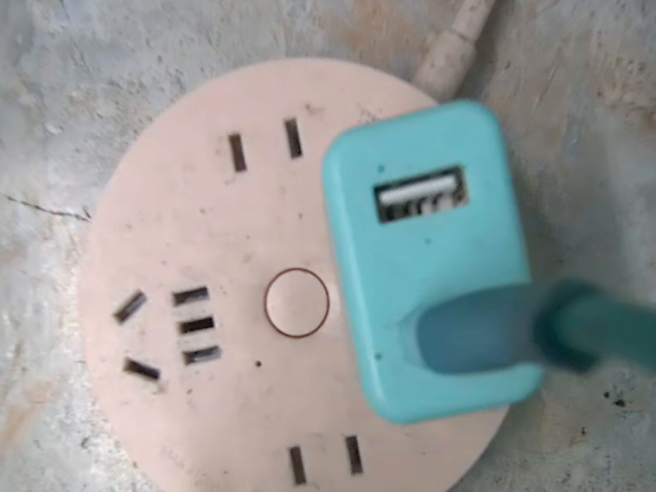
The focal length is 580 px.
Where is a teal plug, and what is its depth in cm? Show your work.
Location: (421, 197)
Edge pixels: (340, 282), (524, 245)
Span in the image = √((524 - 340)² + (282 - 245)²) = 188 px
True span ≈ 2.5 cm
Depth = focal length × true span / span in the image = 580 × 2.5 / 188 = 7.7 cm
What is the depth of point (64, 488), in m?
0.166
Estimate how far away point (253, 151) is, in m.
0.129
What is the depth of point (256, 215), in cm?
12.9
